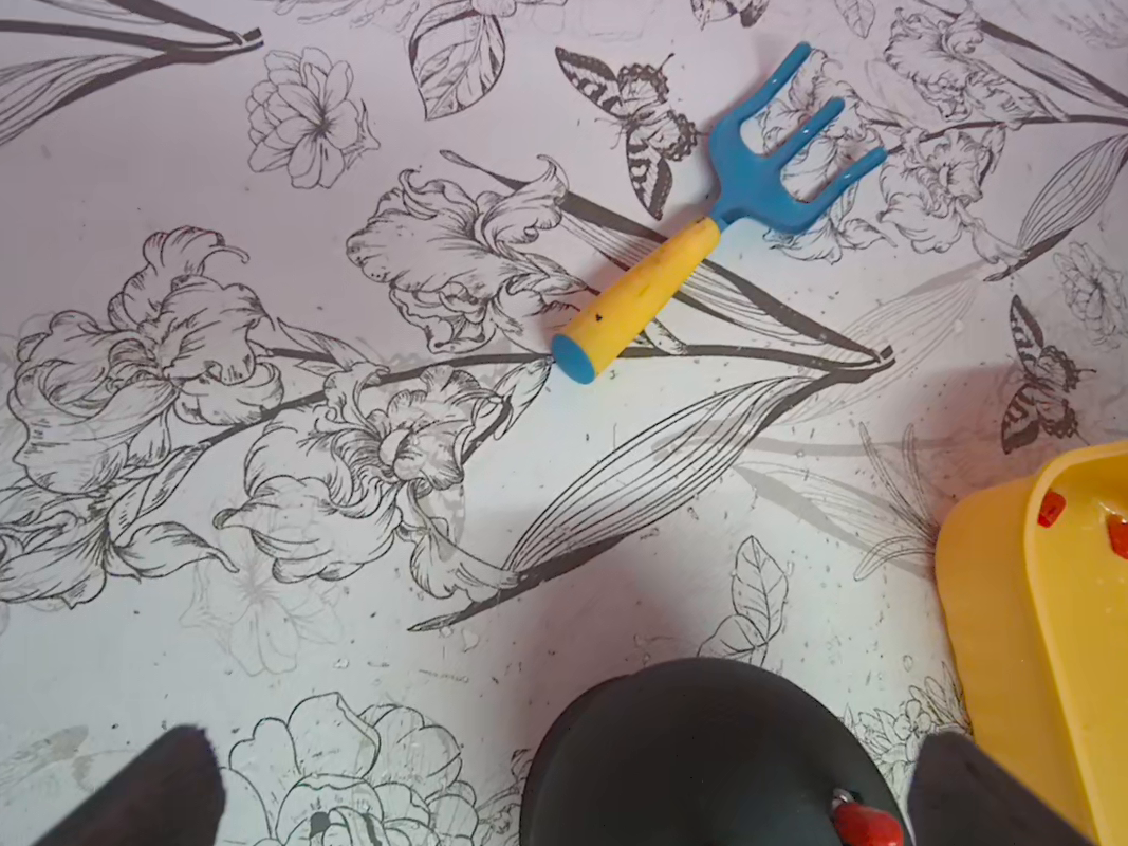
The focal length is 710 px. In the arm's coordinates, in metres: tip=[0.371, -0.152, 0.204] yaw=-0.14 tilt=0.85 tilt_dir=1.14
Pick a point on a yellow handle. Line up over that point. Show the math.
Yellow handle: pixel (634, 298)
Where the gripper would land: (414, 684)
Offset right in the image ≈ 0.083 m
Offset up in the image ≈ 0.148 m
Image right, in the arm's axes = (cos(yaw), sin(yaw)) = (cos(-0.14), sin(-0.14)) = (0.990, -0.140)
Image up, in the arm's axes = (-sin(yaw), cos(yaw)) = (0.140, 0.990)
Move = offset right · image right + offset up · image up = 0.083 · (0.990, -0.140) + 0.148 · (0.140, 0.990) = (0.103, 0.135) m
Goal = tip + move = (0.371, -0.152) + (0.103, 0.135) = (0.474, -0.017) m
Length of the move = √(0.103² + 0.135²) = 0.170 m
Lined up before moving (within 0.02 m)? 0.170 ≥ 0.02, so no
